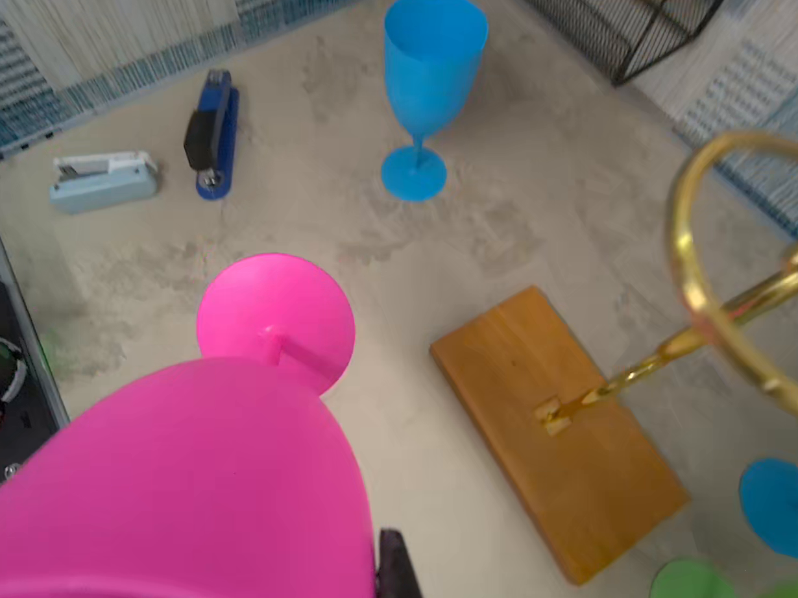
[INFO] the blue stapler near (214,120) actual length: 15 cm
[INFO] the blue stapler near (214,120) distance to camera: 46 cm
